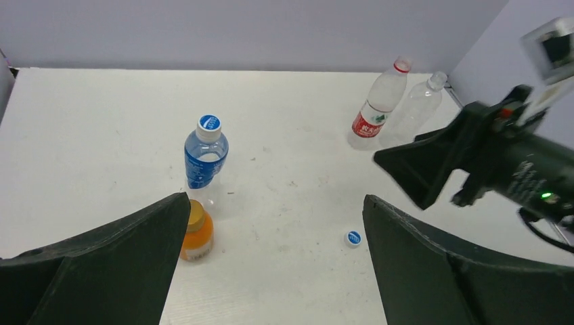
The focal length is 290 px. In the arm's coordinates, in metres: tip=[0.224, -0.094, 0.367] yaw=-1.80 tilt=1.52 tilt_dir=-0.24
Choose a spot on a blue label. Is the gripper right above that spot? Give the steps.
Blue label: at (202, 170)
Spot straight below the gripper: (228, 316)
Offset right in the picture ≈ -0.065 m
Offset up in the picture ≈ 0.154 m
Picture right, in the arm's axes = (cos(yaw), sin(yaw)) = (cos(-1.80), sin(-1.80)) = (-0.227, -0.974)
Picture up, in the arm's axes = (-sin(yaw), cos(yaw)) = (0.974, -0.227)
Move = offset right × picture right + offset up × picture up = -0.065 × (-0.227, -0.974) + 0.154 × (0.974, -0.227) = (0.165, 0.028) m
New position = tip + move = (0.224, -0.094) + (0.165, 0.028) = (0.389, -0.066) m
Distance to move = √(0.165² + 0.028²) = 0.167 m
Lined up (within 0.02 m)? 0.167 ≥ 0.02, so no
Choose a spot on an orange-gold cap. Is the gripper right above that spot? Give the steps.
Orange-gold cap: at (196, 221)
Spot straight below the gripper: (228, 316)
Offset right in the picture ≈ -0.061 m
Offset up in the picture ≈ 0.094 m
Picture right, in the arm's axes = (cos(yaw), sin(yaw)) = (cos(-1.80), sin(-1.80)) = (-0.227, -0.974)
Picture up, in the arm's axes = (-sin(yaw), cos(yaw)) = (0.974, -0.227)
Move = offset right × picture right + offset up × picture up = -0.061 × (-0.227, -0.974) + 0.094 × (0.974, -0.227) = (0.105, 0.038) m
New position = tip + move = (0.224, -0.094) + (0.105, 0.038) = (0.329, -0.056) m
Distance to move = √(0.105² + 0.038²) = 0.112 m
Lined up (within 0.02 m)? 0.112 ≥ 0.02, so no
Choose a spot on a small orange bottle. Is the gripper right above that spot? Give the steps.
Small orange bottle: at (197, 240)
Spot straight below the gripper: (228, 316)
Offset right in the picture ≈ -0.059 m
Offset up in the picture ≈ 0.084 m
Picture right, in the arm's axes = (cos(yaw), sin(yaw)) = (cos(-1.80), sin(-1.80)) = (-0.227, -0.974)
Picture up, in the arm's axes = (-sin(yaw), cos(yaw)) = (0.974, -0.227)
Move = offset right × picture right + offset up × picture up = -0.059 × (-0.227, -0.974) + 0.084 × (0.974, -0.227) = (0.095, 0.038) m
New position = tip + move = (0.224, -0.094) + (0.095, 0.038) = (0.319, -0.056) m
Distance to move = √(0.095² + 0.038²) = 0.102 m
Lined up (within 0.02 m)? 0.102 ≥ 0.02, so no
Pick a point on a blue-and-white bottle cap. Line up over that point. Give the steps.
Blue-and-white bottle cap: at (353, 240)
Spot straight below the gripper: (228, 316)
Offset right in the picture ≈ 0.211 m
Offset up in the picture ≈ 0.135 m
Picture right, in the arm's axes = (cos(yaw), sin(yaw)) = (cos(-1.80), sin(-1.80)) = (-0.227, -0.974)
Picture up, in the arm's axes = (-sin(yaw), cos(yaw)) = (0.974, -0.227)
Move = offset right × picture right + offset up × picture up = 0.211 × (-0.227, -0.974) + 0.135 × (0.974, -0.227) = (0.084, -0.236) m
New position = tip + move = (0.224, -0.094) + (0.084, -0.236) = (0.308, -0.330) m
Distance to move = √(0.084² + (-0.236)²) = 0.251 m
Already lined up (within 0.02 m)? 0.251 ≥ 0.02, so no
